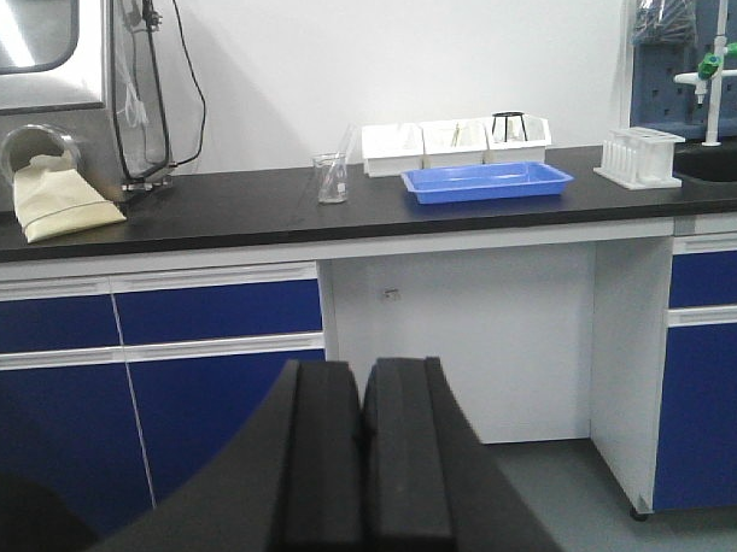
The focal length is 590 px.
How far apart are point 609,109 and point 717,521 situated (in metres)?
1.085

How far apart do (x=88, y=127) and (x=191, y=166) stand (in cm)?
57.5

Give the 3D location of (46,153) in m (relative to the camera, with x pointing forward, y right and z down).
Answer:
(1.217, -0.666, -0.253)

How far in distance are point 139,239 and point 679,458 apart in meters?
1.156

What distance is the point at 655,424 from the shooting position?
124.9 centimetres

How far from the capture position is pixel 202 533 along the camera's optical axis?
0.217 ft

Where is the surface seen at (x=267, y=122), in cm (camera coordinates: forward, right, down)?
(172.5, -30.0, -45.1)

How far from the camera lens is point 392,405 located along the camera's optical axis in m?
0.094

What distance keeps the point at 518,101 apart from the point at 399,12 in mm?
420

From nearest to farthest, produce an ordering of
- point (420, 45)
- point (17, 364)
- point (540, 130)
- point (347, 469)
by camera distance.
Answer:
point (347, 469), point (17, 364), point (540, 130), point (420, 45)

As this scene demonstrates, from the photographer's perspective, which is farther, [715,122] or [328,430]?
[715,122]

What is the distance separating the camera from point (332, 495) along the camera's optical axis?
0.079m

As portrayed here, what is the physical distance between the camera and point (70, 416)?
47.07 inches

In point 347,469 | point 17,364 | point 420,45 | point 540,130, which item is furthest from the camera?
point 420,45

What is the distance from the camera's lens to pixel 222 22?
1634mm

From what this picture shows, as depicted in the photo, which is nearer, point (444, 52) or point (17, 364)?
point (17, 364)

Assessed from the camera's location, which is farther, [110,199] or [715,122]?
[715,122]

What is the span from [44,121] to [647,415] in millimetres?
1382

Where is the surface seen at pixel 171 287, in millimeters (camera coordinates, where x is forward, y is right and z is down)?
(1116, -371, 22)

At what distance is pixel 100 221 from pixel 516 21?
1205 millimetres

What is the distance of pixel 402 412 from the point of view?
9.3 centimetres

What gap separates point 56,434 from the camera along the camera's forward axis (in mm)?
1208

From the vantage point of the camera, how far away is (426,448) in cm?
8.5
